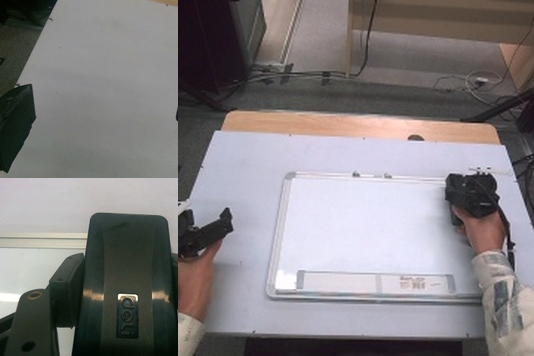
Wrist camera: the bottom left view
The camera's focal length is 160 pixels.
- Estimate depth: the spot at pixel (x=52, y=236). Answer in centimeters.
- 16.7 cm
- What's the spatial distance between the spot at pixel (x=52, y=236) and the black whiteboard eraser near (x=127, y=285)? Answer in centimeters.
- 11.3 cm
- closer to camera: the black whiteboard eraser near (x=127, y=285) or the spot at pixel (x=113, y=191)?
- the black whiteboard eraser near (x=127, y=285)
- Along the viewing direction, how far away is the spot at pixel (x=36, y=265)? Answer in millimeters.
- 160 mm
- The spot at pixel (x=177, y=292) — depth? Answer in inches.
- 3.0 in
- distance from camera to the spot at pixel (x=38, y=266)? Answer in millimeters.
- 159 mm
